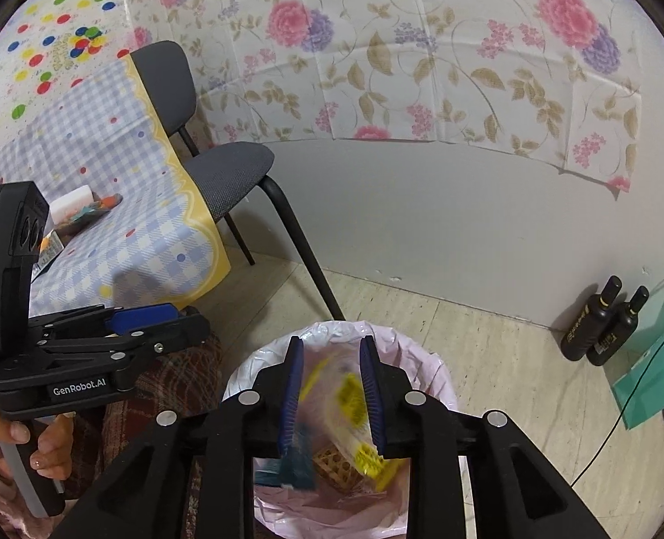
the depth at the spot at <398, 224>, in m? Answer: It's about 0.605m away.
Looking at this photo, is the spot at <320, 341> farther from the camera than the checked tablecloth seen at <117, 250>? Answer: Yes
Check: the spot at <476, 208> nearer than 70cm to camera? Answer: Yes
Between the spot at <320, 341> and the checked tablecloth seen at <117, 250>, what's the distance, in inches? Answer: Straight line: 11.0in.
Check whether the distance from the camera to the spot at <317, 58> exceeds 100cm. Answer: No
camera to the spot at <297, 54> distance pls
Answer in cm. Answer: 42.2cm.
